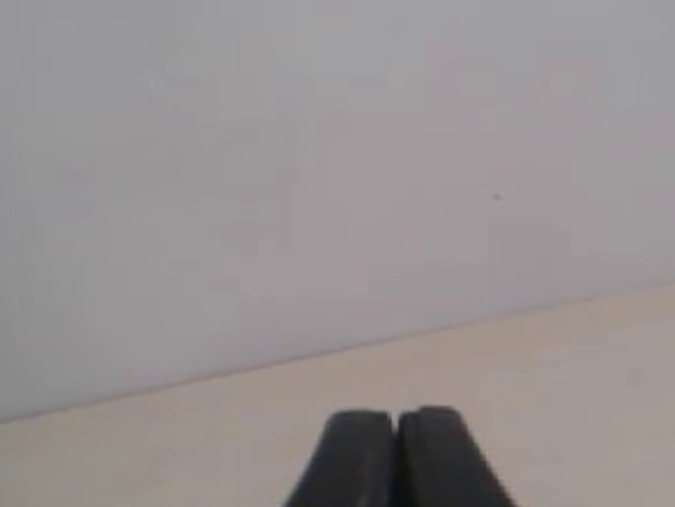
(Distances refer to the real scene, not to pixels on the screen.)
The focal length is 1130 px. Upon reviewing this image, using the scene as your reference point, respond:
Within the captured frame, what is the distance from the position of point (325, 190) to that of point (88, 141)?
0.125 metres

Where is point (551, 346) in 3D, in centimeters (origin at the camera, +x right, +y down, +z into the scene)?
(12.0, 5.2, 63.6)

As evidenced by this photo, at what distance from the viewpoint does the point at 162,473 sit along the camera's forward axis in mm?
600

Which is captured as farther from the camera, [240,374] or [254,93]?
[240,374]

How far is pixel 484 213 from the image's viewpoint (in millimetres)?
622

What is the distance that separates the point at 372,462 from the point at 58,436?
22.89 inches

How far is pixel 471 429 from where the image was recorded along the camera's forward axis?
578 millimetres

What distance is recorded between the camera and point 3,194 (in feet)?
1.953

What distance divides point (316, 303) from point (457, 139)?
0.411 ft

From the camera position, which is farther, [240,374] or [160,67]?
[240,374]

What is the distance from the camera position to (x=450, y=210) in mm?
619

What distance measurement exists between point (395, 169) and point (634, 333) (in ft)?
0.537

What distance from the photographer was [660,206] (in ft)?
2.062

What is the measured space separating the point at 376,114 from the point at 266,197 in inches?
2.95

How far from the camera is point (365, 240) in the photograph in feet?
2.052

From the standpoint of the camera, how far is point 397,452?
0.106 m

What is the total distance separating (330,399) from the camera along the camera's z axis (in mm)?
631

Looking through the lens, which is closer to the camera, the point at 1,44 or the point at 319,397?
the point at 1,44

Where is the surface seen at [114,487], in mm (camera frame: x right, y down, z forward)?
(-114, 119, 598)

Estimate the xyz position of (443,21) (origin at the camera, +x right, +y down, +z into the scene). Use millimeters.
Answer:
(53, -116, 562)
